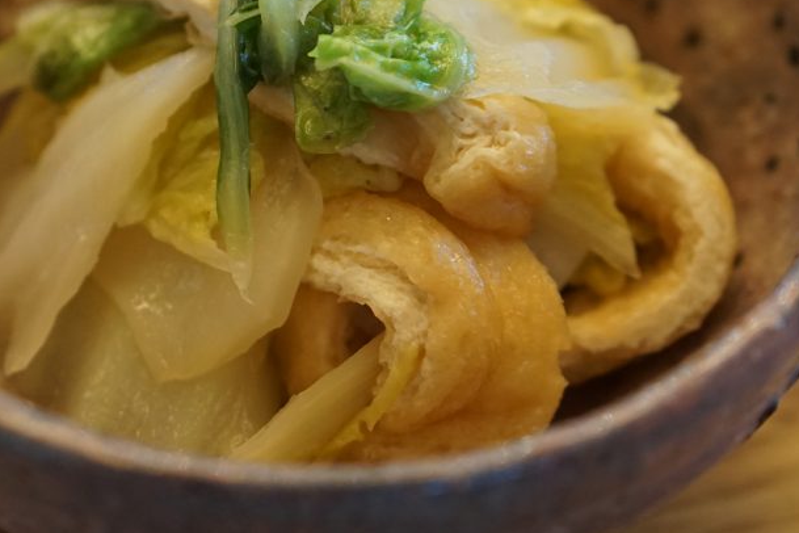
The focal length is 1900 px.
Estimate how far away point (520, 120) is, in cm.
19.1
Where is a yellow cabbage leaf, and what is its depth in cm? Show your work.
Pixel: (133, 391)
Edge pixels: (36, 357), (269, 416)
Apparent size = sqrt((269 - 36)^2 + (416 - 357)^2) = 240 px
Physical size ≈ 2.5 cm
Distance from the camera = focal length * physical size / apparent size = 1900 * 2.5 / 240 = 19.8 cm
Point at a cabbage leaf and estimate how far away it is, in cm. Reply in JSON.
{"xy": [74, 202], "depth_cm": 19.9}
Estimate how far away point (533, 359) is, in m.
0.186
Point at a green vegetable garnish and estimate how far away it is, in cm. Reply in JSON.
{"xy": [312, 28], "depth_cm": 19.3}
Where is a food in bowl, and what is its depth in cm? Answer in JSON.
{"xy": [323, 177], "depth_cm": 19.3}
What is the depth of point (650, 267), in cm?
20.7
